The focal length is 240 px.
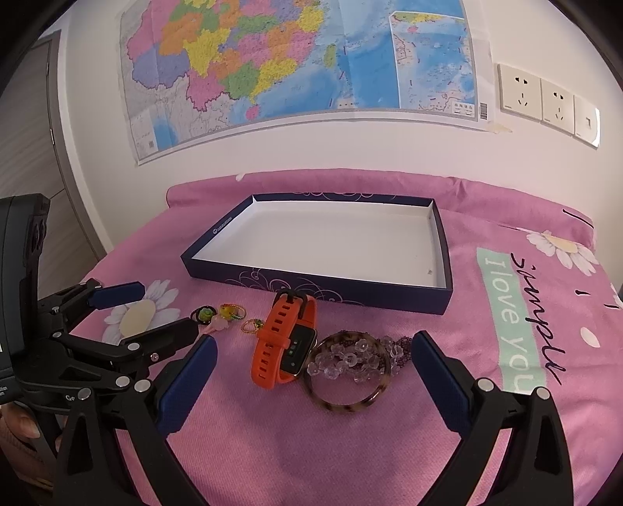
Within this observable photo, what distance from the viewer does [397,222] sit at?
31.3 cm

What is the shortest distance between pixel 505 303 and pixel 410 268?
0.113 metres

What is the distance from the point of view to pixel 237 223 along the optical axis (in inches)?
14.15

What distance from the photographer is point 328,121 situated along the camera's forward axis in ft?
1.196

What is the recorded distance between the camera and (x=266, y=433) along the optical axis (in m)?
0.131

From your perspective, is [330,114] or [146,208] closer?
[330,114]

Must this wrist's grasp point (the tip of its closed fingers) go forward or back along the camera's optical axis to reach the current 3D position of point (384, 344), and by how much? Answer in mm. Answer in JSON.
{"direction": "forward", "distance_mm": 42}

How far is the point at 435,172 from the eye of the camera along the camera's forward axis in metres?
0.352

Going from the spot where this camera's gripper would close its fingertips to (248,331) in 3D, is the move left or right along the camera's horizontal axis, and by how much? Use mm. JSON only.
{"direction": "left", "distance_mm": 59}

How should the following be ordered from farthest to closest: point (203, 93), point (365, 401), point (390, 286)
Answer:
1. point (203, 93)
2. point (390, 286)
3. point (365, 401)

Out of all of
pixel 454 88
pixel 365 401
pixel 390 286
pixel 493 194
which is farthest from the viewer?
pixel 493 194

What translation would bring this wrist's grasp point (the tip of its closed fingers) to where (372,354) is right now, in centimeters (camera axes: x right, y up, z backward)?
(4.1, -2.4, -3.0)

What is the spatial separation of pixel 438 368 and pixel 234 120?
528 millimetres

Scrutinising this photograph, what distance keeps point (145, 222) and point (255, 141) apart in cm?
63.3

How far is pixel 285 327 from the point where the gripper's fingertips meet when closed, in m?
0.017

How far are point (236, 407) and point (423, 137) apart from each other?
0.437 metres

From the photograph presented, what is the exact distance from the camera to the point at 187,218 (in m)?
0.455

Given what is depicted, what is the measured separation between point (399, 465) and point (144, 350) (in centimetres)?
15.4

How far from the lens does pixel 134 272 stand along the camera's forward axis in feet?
1.018

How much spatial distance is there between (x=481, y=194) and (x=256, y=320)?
0.394 metres

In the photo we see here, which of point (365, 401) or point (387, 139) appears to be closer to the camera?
point (365, 401)

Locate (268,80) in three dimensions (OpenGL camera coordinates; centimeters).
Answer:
(-8.3, 35.1, -33.8)

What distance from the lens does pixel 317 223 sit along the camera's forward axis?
0.336 m

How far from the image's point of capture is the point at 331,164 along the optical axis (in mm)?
413

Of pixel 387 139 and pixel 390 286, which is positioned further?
pixel 387 139

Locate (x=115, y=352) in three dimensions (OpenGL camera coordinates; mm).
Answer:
(-80, -34, -68)

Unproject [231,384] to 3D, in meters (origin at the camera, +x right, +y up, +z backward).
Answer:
(-0.064, -0.090, -0.164)
